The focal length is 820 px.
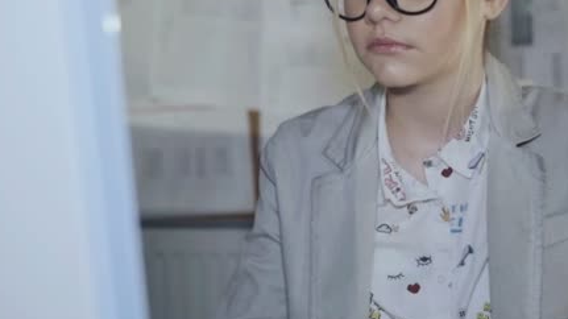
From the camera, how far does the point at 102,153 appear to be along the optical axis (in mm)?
325

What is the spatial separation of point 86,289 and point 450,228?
2.83 ft

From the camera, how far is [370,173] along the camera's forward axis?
1.18 metres

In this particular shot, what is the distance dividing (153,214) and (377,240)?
1066 mm

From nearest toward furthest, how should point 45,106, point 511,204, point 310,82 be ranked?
point 45,106
point 511,204
point 310,82

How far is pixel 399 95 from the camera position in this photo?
1194 mm

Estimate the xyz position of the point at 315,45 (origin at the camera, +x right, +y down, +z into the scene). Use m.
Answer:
(0.08, -0.28, 2.00)

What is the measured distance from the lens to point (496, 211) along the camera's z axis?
1093 millimetres

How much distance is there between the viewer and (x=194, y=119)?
2064 mm

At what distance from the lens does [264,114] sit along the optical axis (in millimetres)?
2031

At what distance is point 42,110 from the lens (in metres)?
0.33

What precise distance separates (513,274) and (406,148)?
249 mm

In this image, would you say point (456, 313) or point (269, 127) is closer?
point (456, 313)

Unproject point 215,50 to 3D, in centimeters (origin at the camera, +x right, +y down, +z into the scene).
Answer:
(-17, -27, 203)

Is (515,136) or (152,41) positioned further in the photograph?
(152,41)

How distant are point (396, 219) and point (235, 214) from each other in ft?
3.20

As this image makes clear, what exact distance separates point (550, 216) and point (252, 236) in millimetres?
431

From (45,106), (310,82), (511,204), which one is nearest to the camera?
(45,106)

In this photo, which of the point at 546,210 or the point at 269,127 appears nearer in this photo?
the point at 546,210

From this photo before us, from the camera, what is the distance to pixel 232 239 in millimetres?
2075

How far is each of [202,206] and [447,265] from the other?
1.07 meters

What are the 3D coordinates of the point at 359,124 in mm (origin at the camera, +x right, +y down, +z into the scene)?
(114, -53, 1234)

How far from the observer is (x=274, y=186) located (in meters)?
1.23
